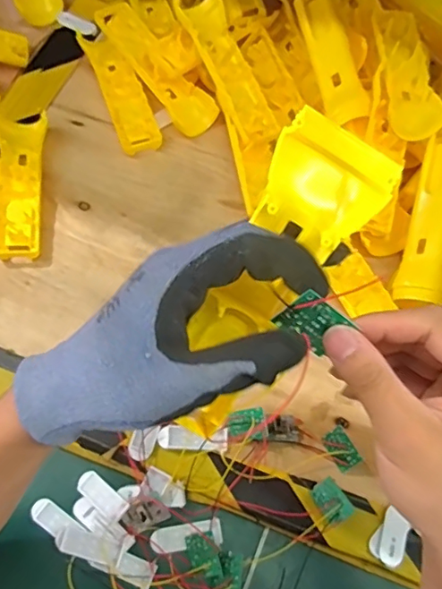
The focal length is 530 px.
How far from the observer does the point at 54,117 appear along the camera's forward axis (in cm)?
59.9

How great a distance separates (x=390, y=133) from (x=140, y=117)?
0.259 m

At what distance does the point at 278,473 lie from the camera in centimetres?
43.0

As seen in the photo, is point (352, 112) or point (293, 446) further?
point (352, 112)

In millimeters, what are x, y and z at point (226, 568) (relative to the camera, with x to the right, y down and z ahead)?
(4, 221, 397)

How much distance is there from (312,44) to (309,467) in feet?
1.429

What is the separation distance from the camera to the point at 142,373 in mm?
230

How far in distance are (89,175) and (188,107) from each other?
0.131 meters

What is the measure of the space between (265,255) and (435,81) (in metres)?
0.553

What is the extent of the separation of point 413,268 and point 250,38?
0.336 metres

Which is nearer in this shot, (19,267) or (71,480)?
(71,480)

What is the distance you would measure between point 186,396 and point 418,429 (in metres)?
0.104

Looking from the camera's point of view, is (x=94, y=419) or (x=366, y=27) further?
(x=366, y=27)

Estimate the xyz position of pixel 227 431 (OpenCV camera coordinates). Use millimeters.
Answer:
(6, 120, 444)

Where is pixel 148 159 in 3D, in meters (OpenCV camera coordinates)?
(-0.076, -0.136, 0.584)

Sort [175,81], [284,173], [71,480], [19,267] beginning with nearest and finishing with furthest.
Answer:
1. [284,173]
2. [71,480]
3. [19,267]
4. [175,81]

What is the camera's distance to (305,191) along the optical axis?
24.2cm

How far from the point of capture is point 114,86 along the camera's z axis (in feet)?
2.006

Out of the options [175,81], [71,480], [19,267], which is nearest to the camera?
[71,480]

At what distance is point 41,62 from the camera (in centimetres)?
64.1

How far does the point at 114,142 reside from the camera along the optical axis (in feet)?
1.931

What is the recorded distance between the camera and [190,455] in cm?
41.4

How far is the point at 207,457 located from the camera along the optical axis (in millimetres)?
434
